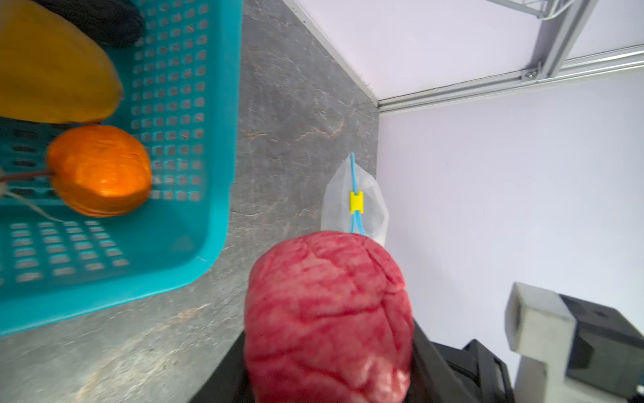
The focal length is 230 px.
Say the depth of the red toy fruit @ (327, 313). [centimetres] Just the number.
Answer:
6.5
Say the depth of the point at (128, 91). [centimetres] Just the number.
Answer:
18.4
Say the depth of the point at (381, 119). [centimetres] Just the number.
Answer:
74.1
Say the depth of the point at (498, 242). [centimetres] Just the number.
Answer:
57.7
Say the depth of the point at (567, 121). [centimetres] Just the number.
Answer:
51.6
